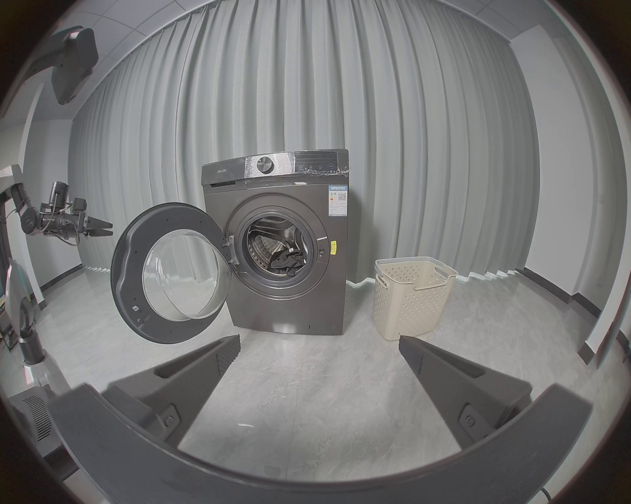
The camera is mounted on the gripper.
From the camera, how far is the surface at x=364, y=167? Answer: approximately 1016 mm
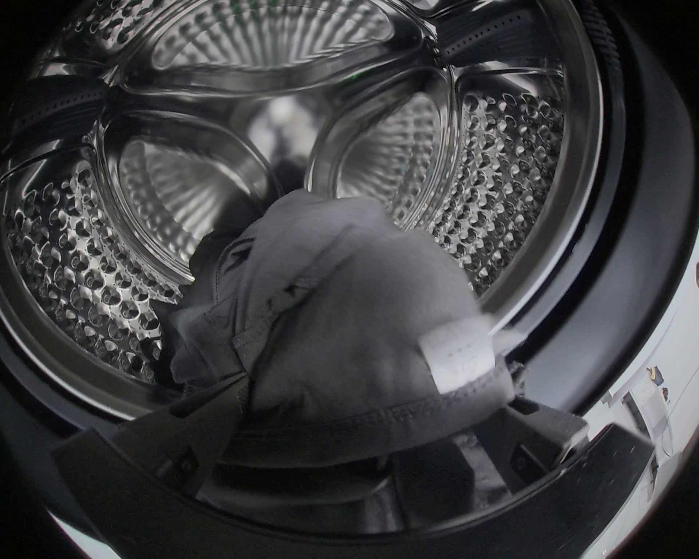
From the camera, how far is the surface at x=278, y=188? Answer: approximately 192 mm
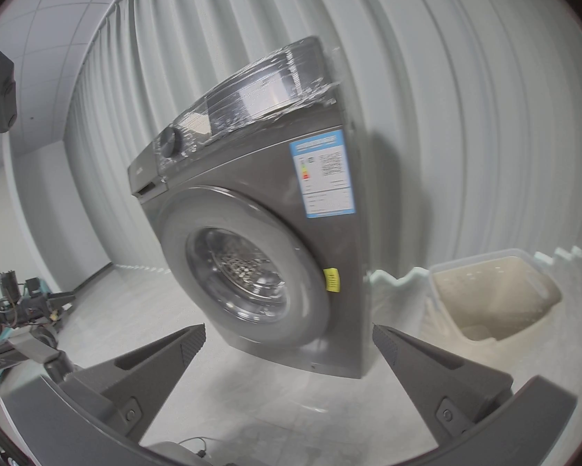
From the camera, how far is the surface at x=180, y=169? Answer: approximately 306 mm
